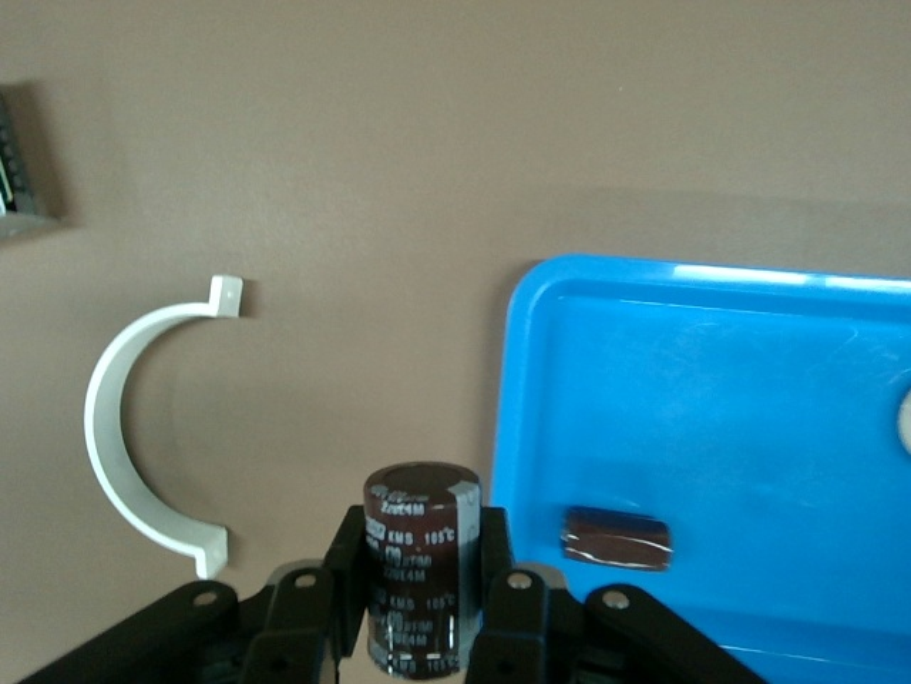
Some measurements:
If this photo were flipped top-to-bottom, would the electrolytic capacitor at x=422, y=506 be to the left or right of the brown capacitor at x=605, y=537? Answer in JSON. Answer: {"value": "left"}
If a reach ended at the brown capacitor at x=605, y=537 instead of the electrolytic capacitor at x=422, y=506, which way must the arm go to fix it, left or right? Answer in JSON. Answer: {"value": "left"}
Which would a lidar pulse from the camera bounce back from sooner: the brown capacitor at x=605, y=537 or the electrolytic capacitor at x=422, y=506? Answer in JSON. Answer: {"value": "the electrolytic capacitor"}
